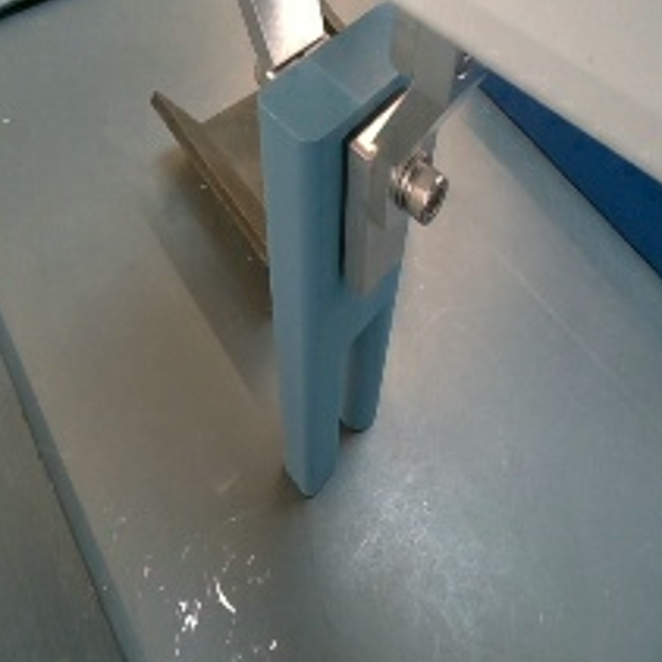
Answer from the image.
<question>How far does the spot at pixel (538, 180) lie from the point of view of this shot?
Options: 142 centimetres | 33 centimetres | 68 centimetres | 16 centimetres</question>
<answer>33 centimetres</answer>
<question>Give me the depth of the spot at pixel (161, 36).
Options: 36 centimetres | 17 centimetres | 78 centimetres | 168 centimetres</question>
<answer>36 centimetres</answer>
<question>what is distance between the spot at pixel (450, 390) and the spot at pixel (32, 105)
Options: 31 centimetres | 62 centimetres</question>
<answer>31 centimetres</answer>
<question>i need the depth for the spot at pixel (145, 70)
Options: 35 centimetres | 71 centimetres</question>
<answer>35 centimetres</answer>
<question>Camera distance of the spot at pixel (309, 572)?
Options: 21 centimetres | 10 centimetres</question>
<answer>21 centimetres</answer>
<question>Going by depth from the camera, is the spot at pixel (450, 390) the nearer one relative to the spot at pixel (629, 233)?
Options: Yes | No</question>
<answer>Yes</answer>
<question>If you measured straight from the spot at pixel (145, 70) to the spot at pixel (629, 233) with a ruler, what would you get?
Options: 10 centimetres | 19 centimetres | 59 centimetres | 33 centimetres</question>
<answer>33 centimetres</answer>
